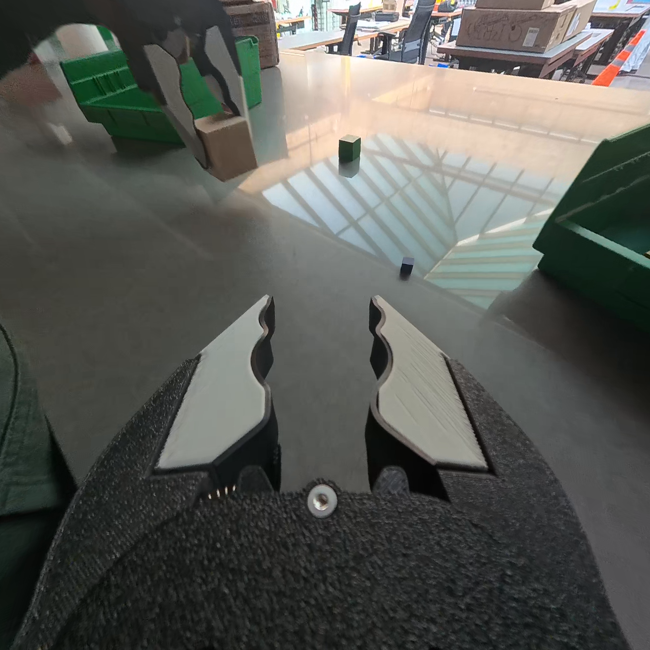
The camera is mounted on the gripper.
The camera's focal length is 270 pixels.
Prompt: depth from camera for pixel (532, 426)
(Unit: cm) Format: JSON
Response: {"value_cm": 16.9}

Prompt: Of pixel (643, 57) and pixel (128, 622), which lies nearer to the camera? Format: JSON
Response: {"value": "pixel (128, 622)"}

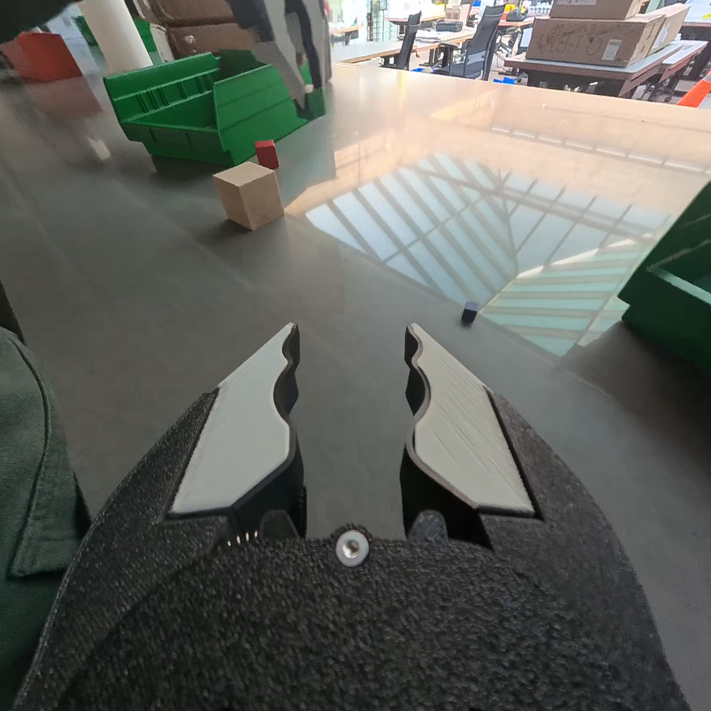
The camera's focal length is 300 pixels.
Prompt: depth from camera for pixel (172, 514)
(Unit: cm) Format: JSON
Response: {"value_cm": 6.1}

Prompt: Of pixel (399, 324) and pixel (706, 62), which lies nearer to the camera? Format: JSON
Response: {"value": "pixel (399, 324)"}

